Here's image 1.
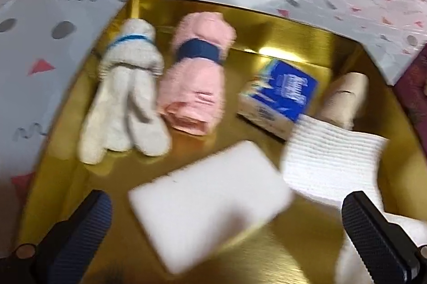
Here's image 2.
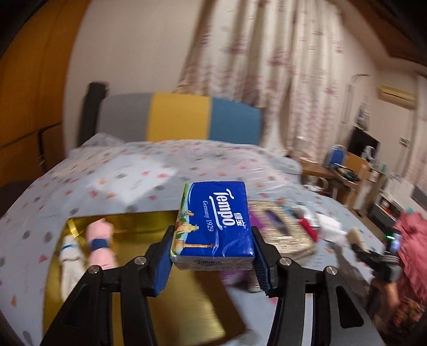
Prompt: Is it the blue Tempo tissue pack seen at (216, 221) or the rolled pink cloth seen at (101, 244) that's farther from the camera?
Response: My answer is the rolled pink cloth.

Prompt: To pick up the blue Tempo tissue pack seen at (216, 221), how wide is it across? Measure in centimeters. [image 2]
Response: Approximately 4.8 centimeters.

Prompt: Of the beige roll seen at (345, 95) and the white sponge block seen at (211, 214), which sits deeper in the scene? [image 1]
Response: The beige roll is further.

